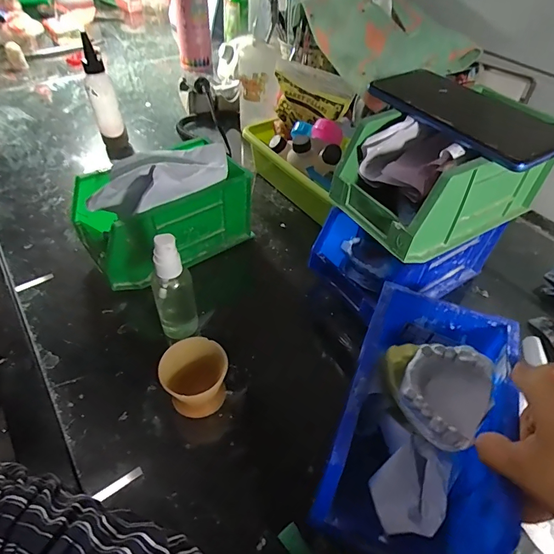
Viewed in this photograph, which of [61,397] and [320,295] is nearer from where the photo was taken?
[61,397]

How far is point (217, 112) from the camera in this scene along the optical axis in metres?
0.650

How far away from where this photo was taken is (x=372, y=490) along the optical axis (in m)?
0.244

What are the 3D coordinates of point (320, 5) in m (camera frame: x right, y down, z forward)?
(0.060, -0.372, 0.547)

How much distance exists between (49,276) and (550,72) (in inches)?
24.68

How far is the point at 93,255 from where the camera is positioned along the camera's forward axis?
40.5 cm

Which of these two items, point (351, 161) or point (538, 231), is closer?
point (351, 161)

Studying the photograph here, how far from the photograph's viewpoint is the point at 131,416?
1.071 feet

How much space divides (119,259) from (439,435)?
1.018ft

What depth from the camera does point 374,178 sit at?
0.350 m

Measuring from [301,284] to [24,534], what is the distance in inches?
11.96

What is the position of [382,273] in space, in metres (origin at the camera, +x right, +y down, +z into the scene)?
(0.098, -0.003, 0.370)

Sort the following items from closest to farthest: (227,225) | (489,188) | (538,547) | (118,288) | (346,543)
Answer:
(346,543)
(538,547)
(489,188)
(118,288)
(227,225)

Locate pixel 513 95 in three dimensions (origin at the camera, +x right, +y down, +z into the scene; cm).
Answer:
(29.7, -22.8, 50.0)

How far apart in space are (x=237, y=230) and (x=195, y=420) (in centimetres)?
21.2

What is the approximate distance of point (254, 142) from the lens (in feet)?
1.697

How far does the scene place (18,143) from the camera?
628 mm

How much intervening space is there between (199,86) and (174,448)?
1.737 ft

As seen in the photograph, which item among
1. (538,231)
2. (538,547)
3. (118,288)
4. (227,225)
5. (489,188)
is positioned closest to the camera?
(538,547)

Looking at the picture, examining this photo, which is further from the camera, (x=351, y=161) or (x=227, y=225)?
(x=227, y=225)

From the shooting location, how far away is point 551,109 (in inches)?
19.09

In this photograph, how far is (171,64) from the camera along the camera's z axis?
849mm

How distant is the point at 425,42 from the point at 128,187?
40.2 centimetres
